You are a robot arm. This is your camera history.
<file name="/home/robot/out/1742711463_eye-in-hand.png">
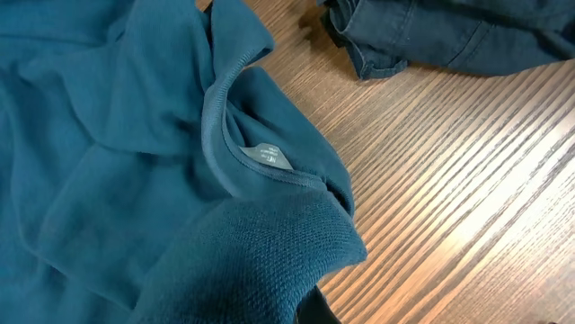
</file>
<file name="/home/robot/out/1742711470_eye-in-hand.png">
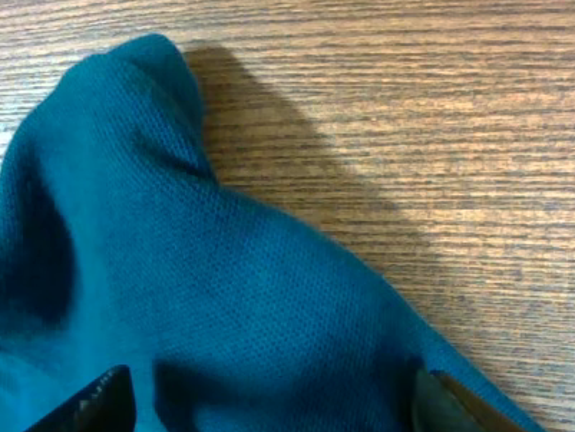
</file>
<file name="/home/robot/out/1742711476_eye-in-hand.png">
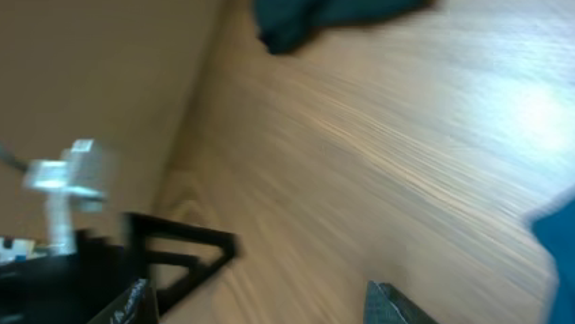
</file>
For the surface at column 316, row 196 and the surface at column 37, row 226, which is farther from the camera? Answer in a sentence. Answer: It's the surface at column 37, row 226.
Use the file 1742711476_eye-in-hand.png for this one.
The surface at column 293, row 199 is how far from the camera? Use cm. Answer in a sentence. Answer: I'd estimate 48.0 cm.
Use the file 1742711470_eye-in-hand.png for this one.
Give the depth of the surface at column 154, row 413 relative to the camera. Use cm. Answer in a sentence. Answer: That's 9.6 cm.
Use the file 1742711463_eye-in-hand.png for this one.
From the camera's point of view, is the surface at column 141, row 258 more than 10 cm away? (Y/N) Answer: Y
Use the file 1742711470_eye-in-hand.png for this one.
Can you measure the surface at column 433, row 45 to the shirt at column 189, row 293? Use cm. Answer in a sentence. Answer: The distance is about 8.3 cm.
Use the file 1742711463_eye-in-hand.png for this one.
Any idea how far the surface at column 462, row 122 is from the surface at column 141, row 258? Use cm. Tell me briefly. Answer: Estimated: 29.9 cm.
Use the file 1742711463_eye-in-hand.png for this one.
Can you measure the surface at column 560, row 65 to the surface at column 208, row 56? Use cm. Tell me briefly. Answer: Looks like 31.3 cm.
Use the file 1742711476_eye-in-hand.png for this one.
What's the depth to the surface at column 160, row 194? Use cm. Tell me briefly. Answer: Looks like 83.6 cm.
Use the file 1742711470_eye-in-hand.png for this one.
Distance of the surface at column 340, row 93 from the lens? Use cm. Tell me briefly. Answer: About 12.1 cm from the camera.
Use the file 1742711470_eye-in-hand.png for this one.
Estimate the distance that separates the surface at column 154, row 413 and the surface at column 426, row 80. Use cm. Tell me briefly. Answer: Estimated: 9.9 cm.
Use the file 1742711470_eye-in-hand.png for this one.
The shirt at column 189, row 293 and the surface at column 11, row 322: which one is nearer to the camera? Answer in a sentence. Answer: It looks like the shirt at column 189, row 293 is nearer.
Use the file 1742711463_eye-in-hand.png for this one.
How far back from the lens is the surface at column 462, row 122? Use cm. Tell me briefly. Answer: Around 26.0 cm.
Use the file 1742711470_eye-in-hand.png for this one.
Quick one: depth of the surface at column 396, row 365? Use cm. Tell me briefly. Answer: About 9.6 cm.
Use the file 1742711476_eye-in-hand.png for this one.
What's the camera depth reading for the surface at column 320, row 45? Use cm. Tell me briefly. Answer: Roughly 49.2 cm from the viewpoint.
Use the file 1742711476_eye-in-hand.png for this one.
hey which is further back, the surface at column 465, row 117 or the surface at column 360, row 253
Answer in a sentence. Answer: I'd go with the surface at column 360, row 253.
